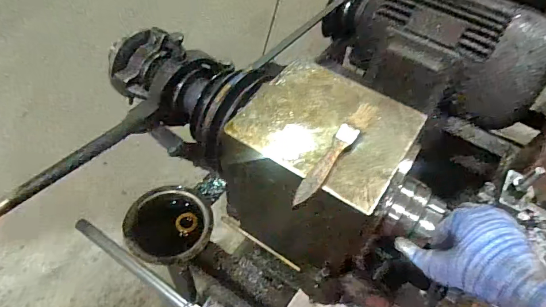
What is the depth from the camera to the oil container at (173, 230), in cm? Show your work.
Opposite edges: (121, 225), (213, 225)
Physical span across the view ~ 14.7 cm
Span in pixels = 213 - 121 = 92 px
Focal length ~ 370 px
Depth = focal length * physical span / span in pixels = 370 * 14.7 / 92 = 59.1 cm
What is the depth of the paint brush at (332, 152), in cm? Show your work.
Opposite edges: (370, 104), (292, 206)
Physical span across the view ~ 12.8 cm
Span in pixels = sqrt((370 - 292)**2 + (206 - 104)**2) = 128 px
Depth = focal length * physical span / span in pixels = 370 * 12.8 / 128 = 37.0 cm
